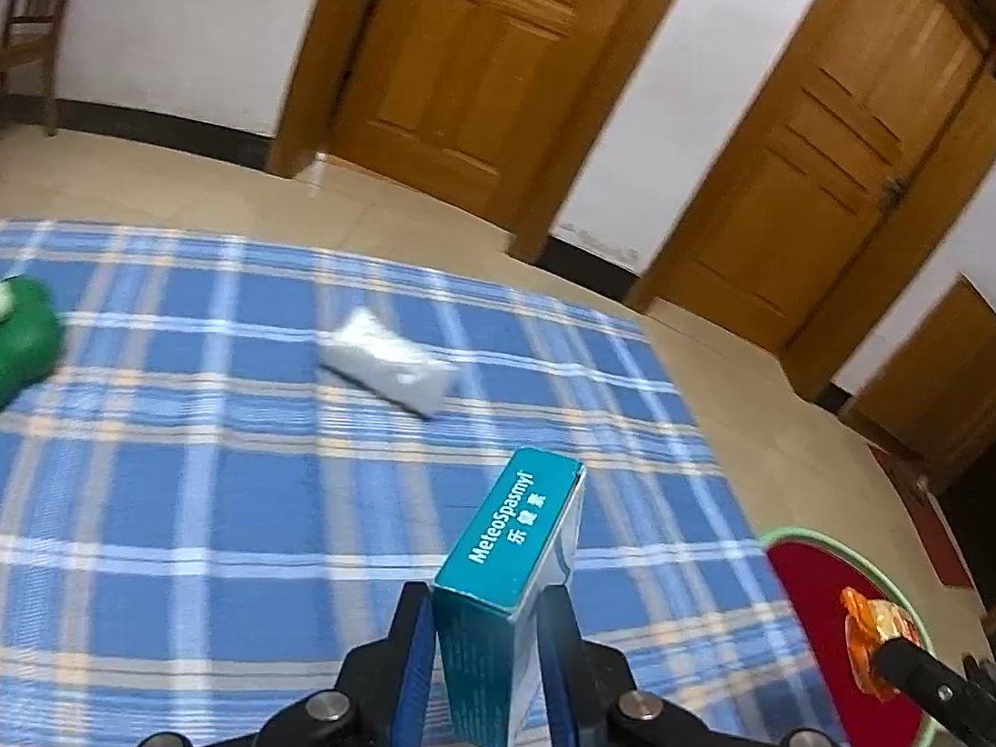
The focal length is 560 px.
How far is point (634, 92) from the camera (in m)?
1.372
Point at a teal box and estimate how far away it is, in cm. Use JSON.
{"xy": [516, 546], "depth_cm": 11.5}
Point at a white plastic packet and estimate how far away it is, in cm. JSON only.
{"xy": [400, 370], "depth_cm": 28.9}
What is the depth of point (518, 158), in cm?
175.9
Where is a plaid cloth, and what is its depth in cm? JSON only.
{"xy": [173, 538], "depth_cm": 20.1}
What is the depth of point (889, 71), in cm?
129.0
